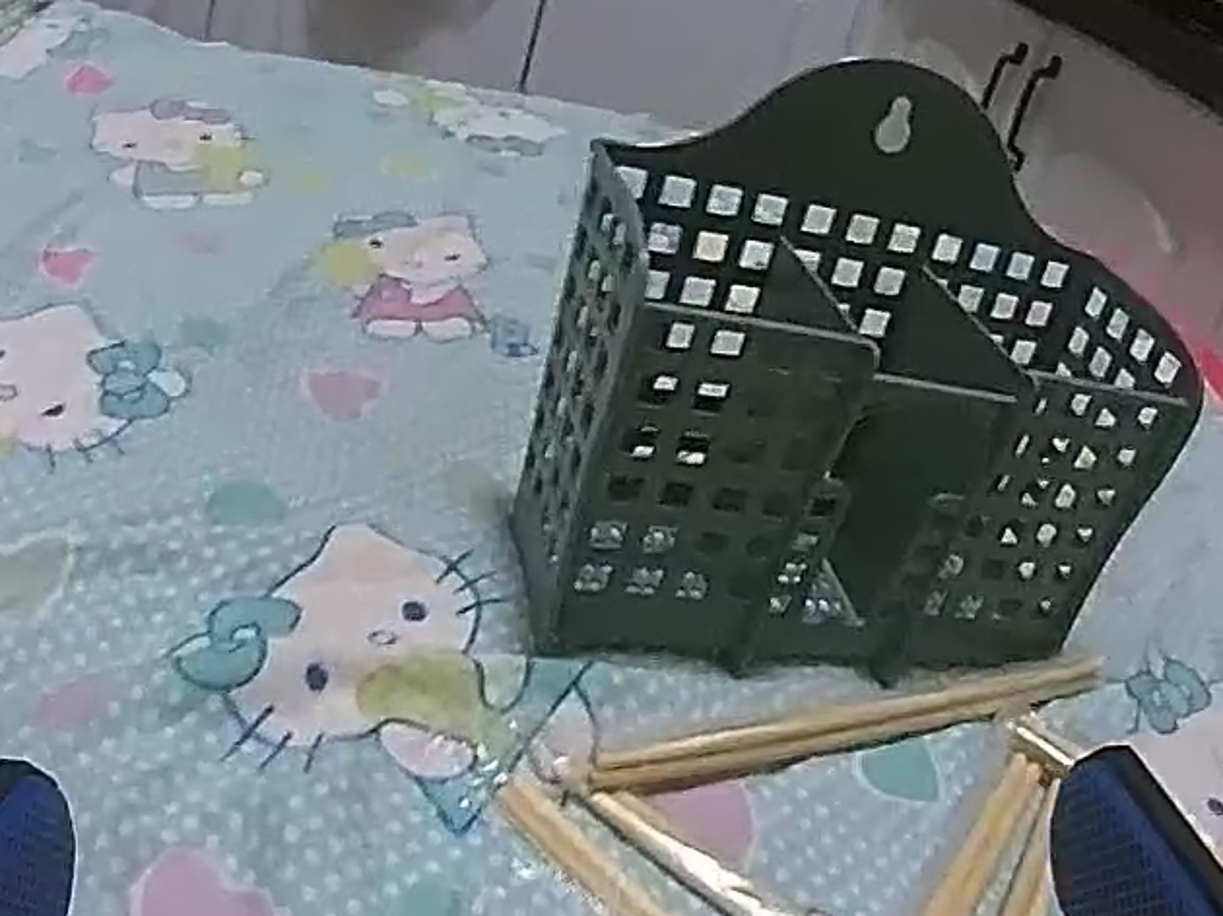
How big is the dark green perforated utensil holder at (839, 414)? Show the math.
Physical span ≈ 17.4 cm
Edges: (839, 661), (889, 62)
Span in pixels = sqrt((889 - 839)^2 + (661 - 62)^2) = 601 px
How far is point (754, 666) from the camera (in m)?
0.337
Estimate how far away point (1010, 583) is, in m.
0.338
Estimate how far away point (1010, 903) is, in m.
0.266
